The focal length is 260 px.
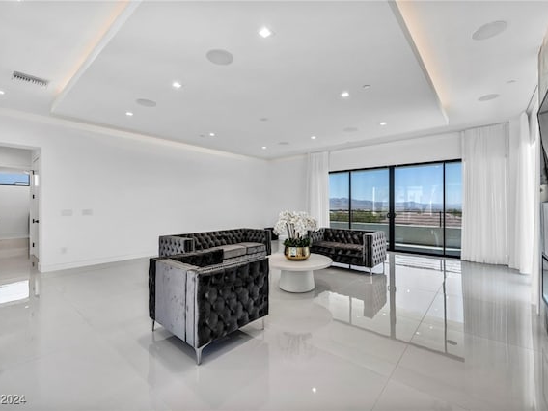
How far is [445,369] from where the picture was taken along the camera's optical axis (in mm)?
2221

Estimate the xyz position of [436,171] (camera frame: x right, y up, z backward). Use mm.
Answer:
(4320, 907, -6887)

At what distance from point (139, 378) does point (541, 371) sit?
336 centimetres

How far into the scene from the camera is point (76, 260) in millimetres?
5898

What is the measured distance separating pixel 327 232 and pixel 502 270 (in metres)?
3.60

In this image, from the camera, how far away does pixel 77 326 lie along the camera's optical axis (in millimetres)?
3080

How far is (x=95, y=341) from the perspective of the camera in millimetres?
2755

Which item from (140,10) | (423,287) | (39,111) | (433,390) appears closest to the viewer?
(433,390)

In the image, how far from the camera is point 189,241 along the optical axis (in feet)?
16.6

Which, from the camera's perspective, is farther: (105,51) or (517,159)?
(517,159)

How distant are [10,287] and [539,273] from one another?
789cm

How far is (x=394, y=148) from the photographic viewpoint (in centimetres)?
739

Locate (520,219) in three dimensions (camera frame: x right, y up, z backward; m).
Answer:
(4.87, -0.28, -5.08)

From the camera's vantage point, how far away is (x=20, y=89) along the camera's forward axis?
4.32 m

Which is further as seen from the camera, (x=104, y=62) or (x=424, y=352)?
(x=104, y=62)

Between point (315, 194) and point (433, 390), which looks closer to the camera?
point (433, 390)

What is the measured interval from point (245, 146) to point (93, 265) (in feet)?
15.7

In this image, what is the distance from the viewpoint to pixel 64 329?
3010 millimetres

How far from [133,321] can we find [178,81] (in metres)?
3.19

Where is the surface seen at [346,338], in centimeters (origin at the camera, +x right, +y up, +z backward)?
(78, -141, -278)

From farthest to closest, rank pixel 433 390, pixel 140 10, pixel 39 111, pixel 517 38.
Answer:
pixel 39 111 > pixel 517 38 > pixel 140 10 > pixel 433 390

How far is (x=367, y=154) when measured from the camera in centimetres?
792

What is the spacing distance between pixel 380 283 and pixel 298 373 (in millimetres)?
3028
